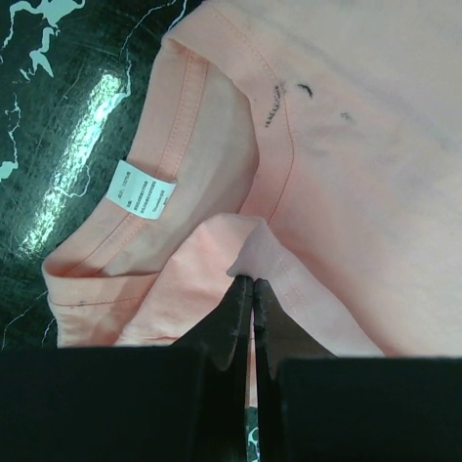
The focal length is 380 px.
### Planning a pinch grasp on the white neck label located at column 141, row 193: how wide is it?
roughly 1.2 inches

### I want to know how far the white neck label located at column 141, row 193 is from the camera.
roughly 7.9 inches

